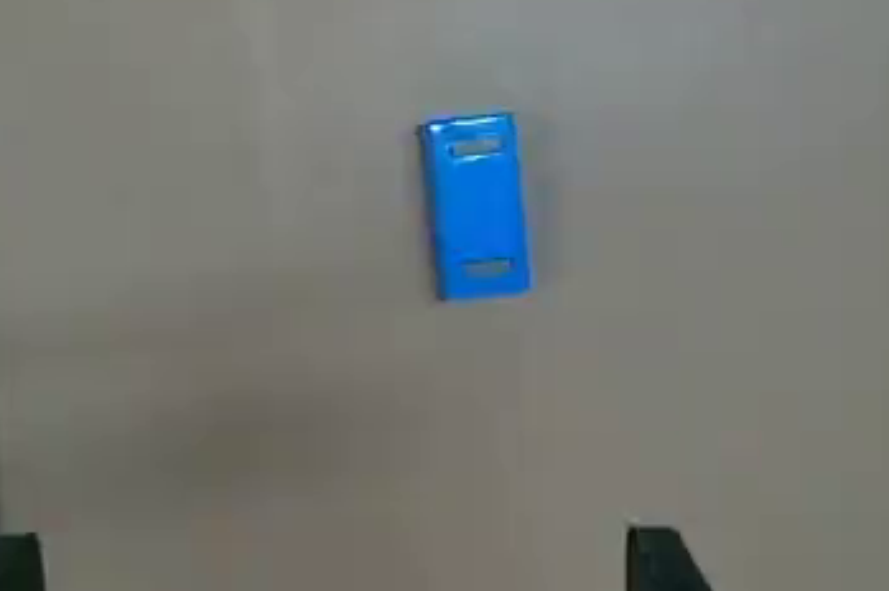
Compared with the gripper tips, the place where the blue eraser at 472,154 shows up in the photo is higher.
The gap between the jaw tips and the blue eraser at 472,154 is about 17.2 inches.
